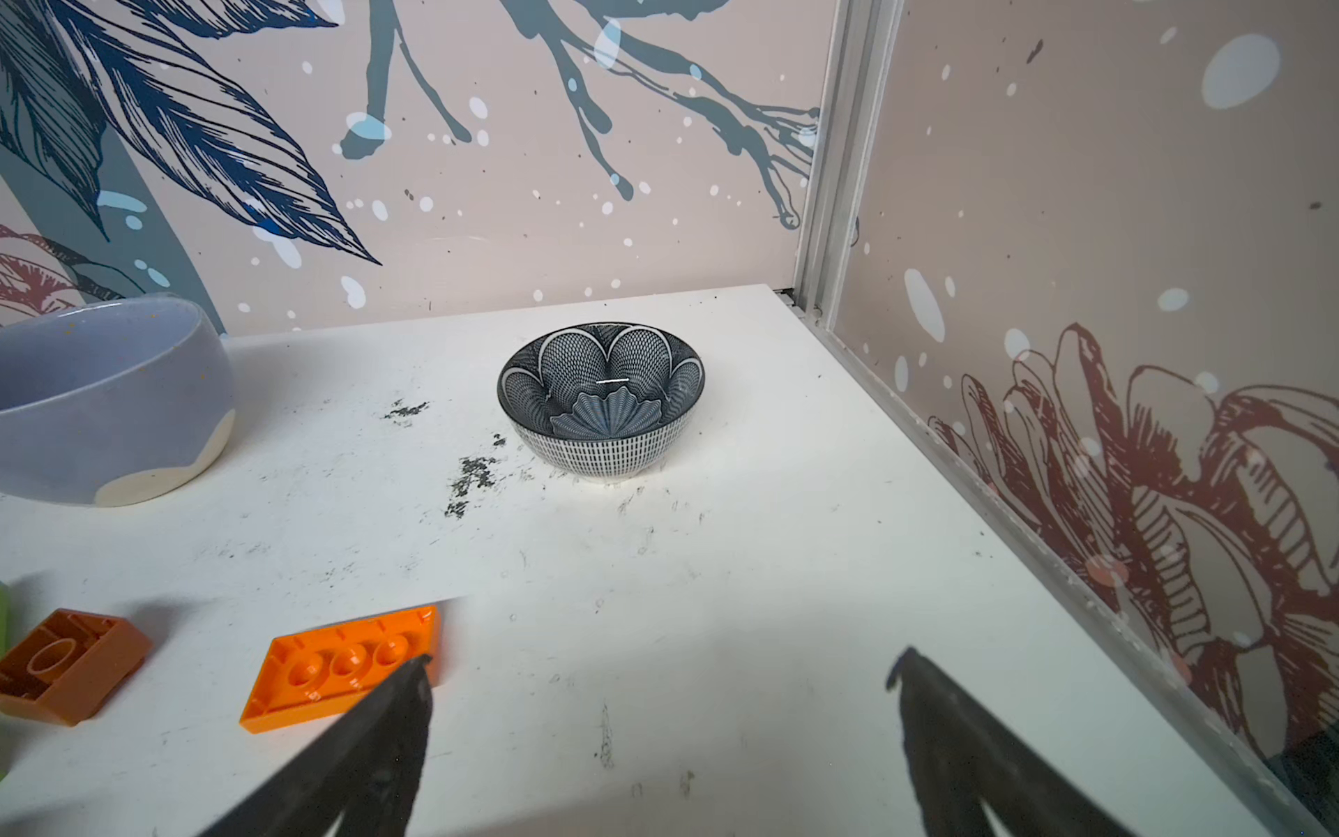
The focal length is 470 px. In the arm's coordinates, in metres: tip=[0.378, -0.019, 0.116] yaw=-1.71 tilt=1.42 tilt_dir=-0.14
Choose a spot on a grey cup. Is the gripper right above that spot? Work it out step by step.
Grey cup: pixel (118, 413)
Where the gripper would land: below the image
Offset right in the image ≈ -0.266 m
Offset up in the image ≈ 0.143 m
Image right, in the arm's axes = (cos(yaw), sin(yaw)) = (cos(-1.71), sin(-1.71)) = (-0.139, -0.990)
Image up, in the arm's axes = (-sin(yaw), cos(yaw)) = (0.990, -0.139)
Move = offset right · image right + offset up · image up = -0.266 · (-0.139, -0.990) + 0.143 · (0.990, -0.139) = (0.179, 0.243) m
Target = tip + move = (0.378, -0.019) + (0.179, 0.243) = (0.557, 0.224) m
Distance to move = √(0.179² + 0.243²) = 0.302 m
Lined up (within 0.02 m)? 0.302 ≥ 0.02, so no
